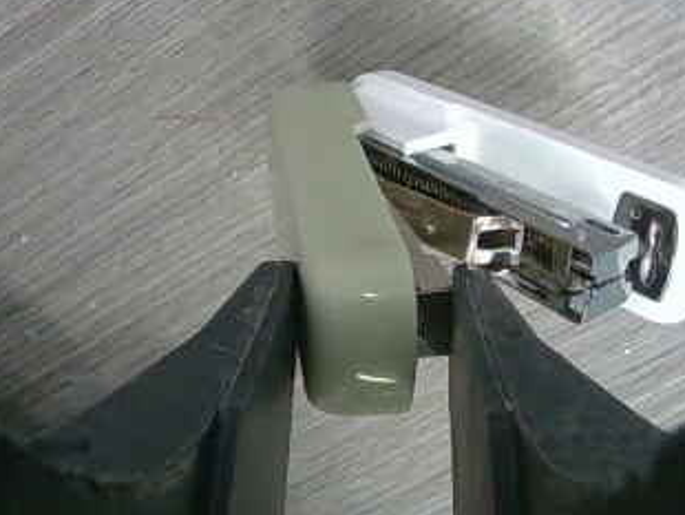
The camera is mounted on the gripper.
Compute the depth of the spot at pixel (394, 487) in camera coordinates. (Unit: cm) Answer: It's about 30.4 centimeters away.
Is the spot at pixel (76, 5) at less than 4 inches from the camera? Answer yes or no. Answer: no
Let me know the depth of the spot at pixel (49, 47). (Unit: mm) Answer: Somewhere near 253 millimeters.
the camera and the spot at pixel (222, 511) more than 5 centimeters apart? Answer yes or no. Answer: yes
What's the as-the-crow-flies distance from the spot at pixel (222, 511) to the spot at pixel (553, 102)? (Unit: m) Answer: It comes to 0.201 meters.
